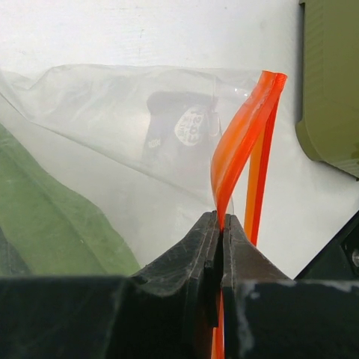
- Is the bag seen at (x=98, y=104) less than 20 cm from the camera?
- No
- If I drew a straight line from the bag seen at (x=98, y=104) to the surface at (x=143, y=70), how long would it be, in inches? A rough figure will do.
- Around 3 in
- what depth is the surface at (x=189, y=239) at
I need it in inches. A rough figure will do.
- Around 4 in
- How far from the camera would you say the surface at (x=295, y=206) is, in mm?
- Around 451 mm
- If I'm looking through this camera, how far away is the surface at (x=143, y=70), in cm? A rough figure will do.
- Around 36 cm
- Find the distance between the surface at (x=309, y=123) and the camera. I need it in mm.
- Around 452 mm
